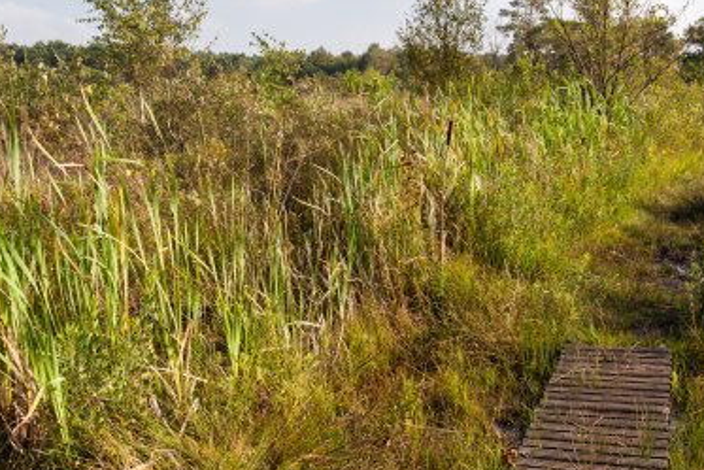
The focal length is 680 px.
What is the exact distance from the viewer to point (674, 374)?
10.8 ft

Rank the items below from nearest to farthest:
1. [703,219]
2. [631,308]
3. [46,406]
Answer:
[46,406], [631,308], [703,219]

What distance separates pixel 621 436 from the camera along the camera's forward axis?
2.77 meters

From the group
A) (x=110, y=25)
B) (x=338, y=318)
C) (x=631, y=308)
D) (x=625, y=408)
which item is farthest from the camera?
(x=110, y=25)

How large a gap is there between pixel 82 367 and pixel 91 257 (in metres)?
0.42

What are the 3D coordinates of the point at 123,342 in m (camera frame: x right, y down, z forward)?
(-0.90, 0.43, 2.64)

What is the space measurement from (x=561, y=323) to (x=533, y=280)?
0.69 meters

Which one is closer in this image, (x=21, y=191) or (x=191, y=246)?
(x=21, y=191)

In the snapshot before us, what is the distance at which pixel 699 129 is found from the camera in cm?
996

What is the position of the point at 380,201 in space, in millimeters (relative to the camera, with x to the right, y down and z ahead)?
(173, -198, 4309)

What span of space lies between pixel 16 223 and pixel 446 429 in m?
2.01

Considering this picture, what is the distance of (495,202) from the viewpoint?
15.8 ft

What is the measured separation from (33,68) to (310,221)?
5617 mm

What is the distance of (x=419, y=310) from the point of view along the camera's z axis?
156 inches

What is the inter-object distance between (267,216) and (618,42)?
29.5 feet

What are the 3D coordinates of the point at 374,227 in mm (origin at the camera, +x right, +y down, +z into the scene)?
(134, -32, 4165)

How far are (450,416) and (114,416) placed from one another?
1.43 m

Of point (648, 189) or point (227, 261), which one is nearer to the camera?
point (227, 261)

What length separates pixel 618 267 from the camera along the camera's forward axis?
5.06 metres

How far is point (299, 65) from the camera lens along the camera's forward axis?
1041 centimetres

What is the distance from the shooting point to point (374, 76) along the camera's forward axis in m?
8.65

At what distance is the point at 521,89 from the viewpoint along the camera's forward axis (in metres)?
9.90

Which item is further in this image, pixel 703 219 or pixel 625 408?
pixel 703 219
